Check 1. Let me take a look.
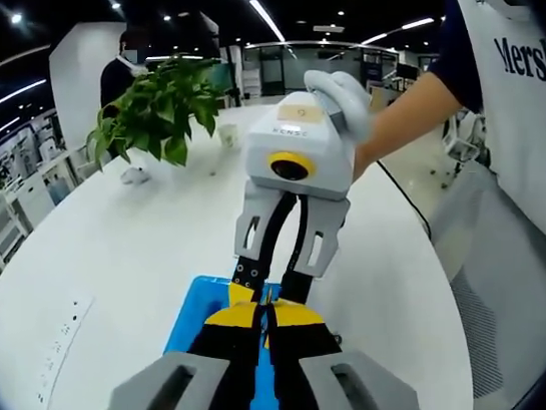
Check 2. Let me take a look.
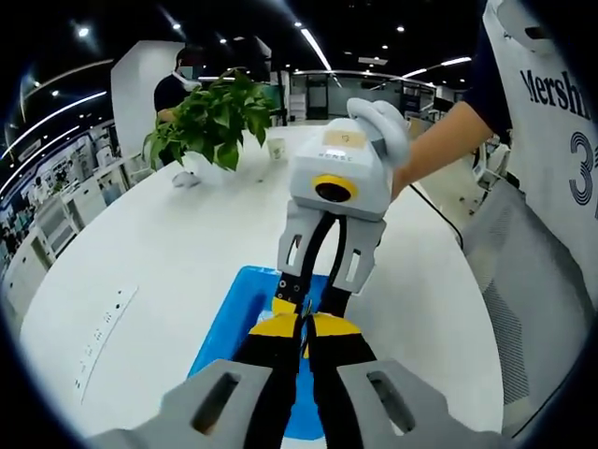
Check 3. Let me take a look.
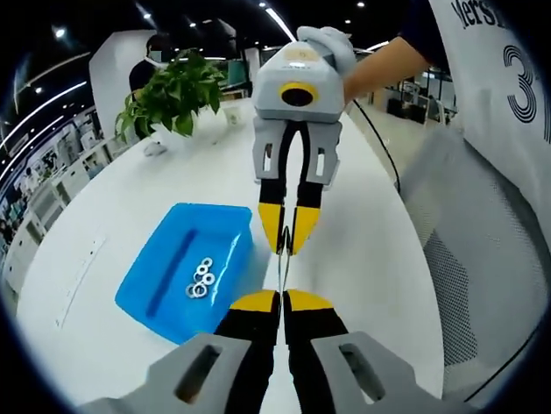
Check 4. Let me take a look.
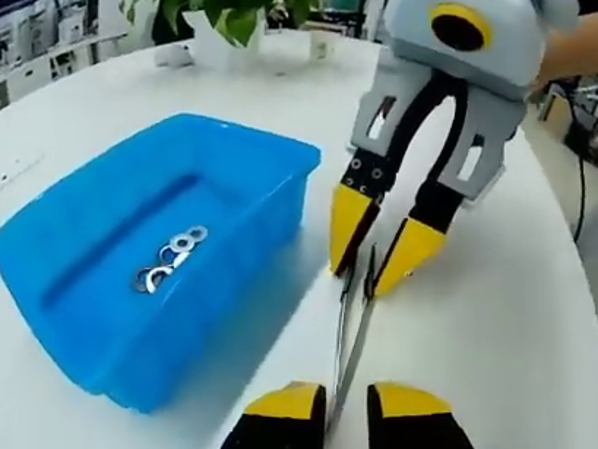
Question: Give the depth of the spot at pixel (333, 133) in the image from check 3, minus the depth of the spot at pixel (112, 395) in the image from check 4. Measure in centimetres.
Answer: 7.6 centimeters

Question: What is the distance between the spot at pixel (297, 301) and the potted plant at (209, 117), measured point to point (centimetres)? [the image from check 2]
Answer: 42.5 centimeters

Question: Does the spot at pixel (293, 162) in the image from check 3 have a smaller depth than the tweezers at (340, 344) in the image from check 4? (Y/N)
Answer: N

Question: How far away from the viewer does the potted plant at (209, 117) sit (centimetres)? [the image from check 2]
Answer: 36.2 centimeters

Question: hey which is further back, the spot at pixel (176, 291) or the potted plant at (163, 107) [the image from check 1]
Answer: the potted plant at (163, 107)

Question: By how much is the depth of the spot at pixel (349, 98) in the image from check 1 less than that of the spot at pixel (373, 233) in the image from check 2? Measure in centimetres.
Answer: 4.2 centimeters

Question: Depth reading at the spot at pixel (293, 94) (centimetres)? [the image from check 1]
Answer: 12.6 centimeters

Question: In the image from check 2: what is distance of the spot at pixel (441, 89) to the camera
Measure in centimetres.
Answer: 394.1 centimeters

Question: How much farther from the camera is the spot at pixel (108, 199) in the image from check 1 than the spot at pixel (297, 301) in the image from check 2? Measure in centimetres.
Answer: 35.7 centimeters

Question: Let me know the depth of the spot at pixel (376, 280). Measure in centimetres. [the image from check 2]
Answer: 26.3 centimeters

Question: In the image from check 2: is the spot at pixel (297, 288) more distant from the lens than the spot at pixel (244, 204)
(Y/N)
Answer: N

